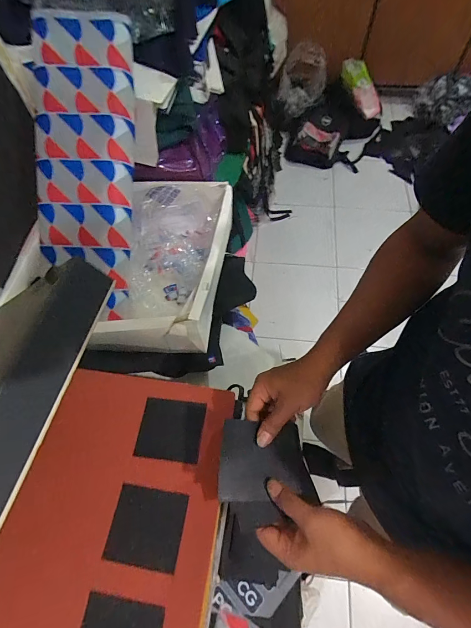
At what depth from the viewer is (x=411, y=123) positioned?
1969mm

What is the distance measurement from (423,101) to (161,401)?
7.995 feet

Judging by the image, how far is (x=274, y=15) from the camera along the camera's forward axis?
4.778 feet

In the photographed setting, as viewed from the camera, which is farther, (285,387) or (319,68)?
(319,68)

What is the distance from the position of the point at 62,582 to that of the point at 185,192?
751 mm

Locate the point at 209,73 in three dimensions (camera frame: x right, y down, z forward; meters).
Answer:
(-0.067, -0.612, 0.806)

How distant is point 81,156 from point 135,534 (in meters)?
0.650

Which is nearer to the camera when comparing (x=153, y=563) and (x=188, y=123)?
(x=153, y=563)

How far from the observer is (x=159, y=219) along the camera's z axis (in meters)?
0.786

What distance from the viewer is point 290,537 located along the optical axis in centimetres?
33.8

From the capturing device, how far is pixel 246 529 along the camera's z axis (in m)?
0.549

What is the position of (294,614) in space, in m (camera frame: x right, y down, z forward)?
(0.093, 0.473, 0.499)

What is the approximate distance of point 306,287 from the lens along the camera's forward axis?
4.922 ft

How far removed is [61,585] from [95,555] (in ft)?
0.158

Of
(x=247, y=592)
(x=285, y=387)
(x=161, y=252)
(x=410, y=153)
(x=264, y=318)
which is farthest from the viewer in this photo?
(x=410, y=153)

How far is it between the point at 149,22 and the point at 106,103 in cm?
21.2

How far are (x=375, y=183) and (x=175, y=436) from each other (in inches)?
73.66

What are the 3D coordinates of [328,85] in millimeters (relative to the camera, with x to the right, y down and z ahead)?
(583, -1430, 1978)

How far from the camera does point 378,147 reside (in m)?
1.901

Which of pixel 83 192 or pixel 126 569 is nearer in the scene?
pixel 126 569

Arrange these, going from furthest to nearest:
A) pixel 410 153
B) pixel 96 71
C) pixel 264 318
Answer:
pixel 410 153
pixel 264 318
pixel 96 71

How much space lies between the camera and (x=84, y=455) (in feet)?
1.510

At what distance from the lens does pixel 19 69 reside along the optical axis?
24.48 inches
